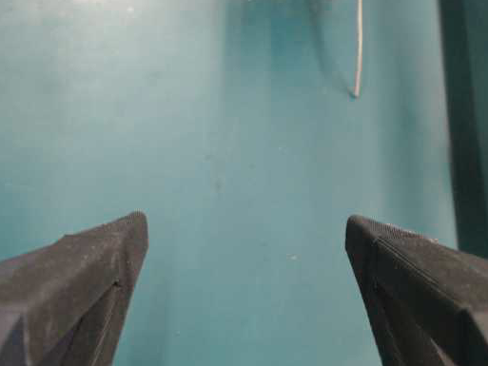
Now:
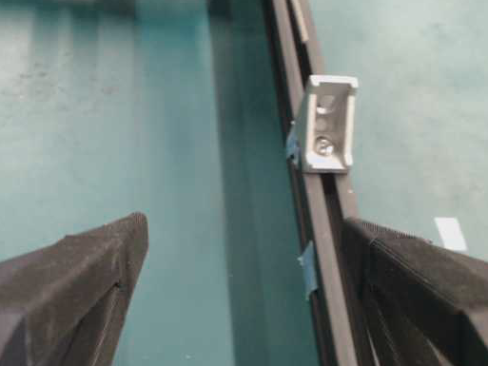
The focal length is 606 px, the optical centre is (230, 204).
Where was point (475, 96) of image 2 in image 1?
out of view
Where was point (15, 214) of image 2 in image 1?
[252, 117]
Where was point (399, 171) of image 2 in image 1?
out of view
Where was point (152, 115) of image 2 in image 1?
[376, 25]
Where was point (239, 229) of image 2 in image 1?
[463, 148]
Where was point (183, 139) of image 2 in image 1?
[407, 51]
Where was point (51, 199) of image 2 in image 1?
[284, 104]
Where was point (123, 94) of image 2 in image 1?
[347, 1]
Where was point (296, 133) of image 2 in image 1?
out of view
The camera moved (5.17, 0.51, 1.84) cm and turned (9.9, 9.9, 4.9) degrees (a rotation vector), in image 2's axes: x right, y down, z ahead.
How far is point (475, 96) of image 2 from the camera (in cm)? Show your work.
Match in image 1: out of view, so can't triangulate
Depth ≈ 34.3 cm
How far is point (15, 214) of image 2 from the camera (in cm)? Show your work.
Match in image 1: (252, 117)
Lens distortion: small
Without the rotation = (252, 117) rotated by (-9.9, -9.9, -4.9) degrees = (144, 225)
Shift in x = 144 - 15 = 129 px
Pixels from centre = 144 - 230 = -86 px
Depth = (focal length * move right - pixels from centre * move ahead) / shift = (606 * 5.17 - (-86) * 1.84) / 129 = (3133.02 - (-158.24)) / 129 = 3291.26 / 129 = 25.5 cm
